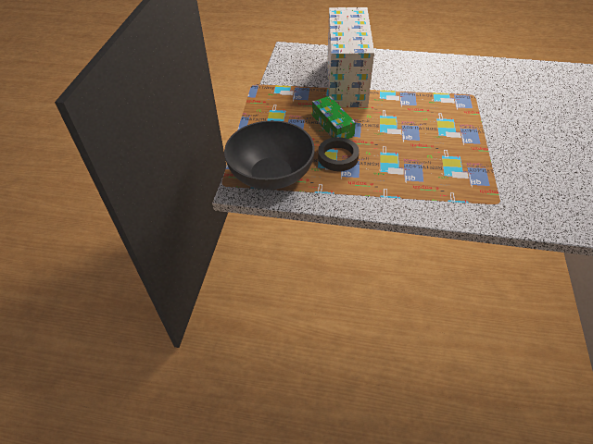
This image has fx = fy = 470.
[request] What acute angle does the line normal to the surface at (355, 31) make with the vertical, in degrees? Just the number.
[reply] 0
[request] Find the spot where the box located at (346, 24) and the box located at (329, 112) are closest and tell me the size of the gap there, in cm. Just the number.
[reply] 1.3
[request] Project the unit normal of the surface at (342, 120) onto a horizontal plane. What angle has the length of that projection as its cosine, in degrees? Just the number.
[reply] 89
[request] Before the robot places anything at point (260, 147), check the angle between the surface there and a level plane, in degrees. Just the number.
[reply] 39
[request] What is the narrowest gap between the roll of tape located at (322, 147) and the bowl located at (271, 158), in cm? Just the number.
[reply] 3.0
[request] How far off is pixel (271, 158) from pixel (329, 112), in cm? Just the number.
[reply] 20.5
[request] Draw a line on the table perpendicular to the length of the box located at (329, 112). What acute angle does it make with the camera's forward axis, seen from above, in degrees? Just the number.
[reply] 63
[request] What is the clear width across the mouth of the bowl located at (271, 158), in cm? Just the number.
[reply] 20.6
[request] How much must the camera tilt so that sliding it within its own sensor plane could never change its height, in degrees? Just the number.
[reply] 41
